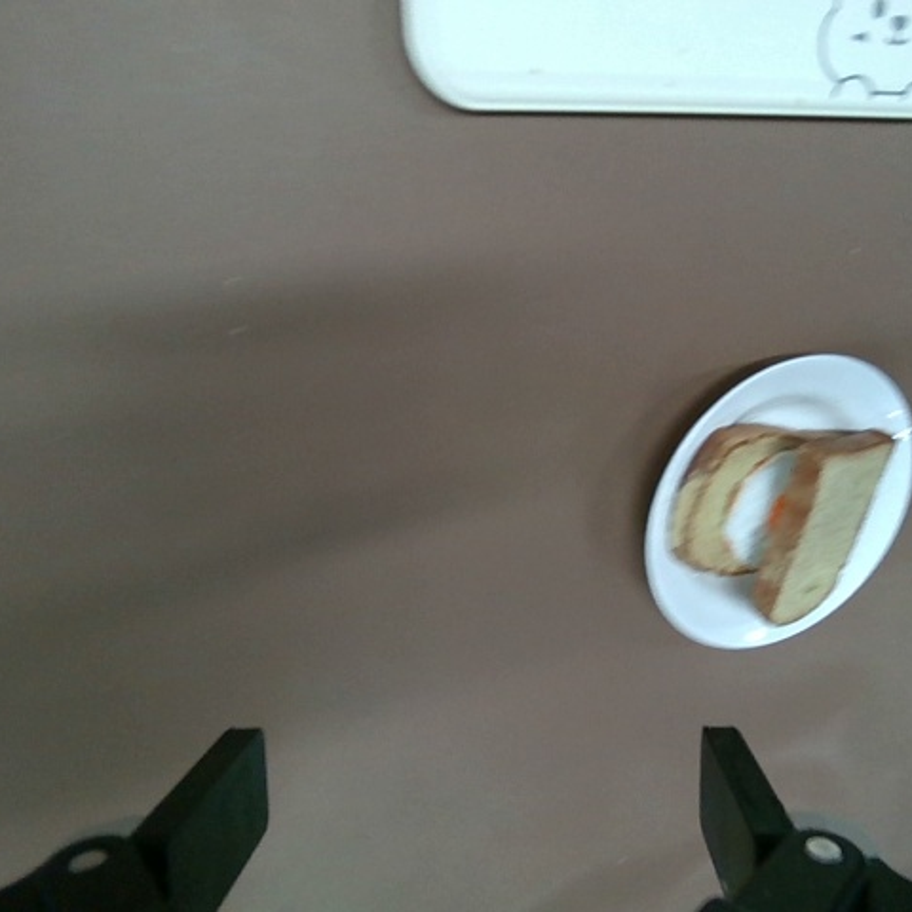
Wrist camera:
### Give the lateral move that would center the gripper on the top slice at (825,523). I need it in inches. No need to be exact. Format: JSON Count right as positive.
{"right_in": 8}

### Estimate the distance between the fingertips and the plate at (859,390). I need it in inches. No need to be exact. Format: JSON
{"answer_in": 17}

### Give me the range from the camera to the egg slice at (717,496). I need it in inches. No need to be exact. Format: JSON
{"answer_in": 19}

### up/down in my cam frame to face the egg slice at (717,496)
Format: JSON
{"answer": "up"}

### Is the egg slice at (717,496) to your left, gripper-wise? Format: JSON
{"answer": false}

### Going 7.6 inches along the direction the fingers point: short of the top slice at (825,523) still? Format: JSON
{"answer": true}

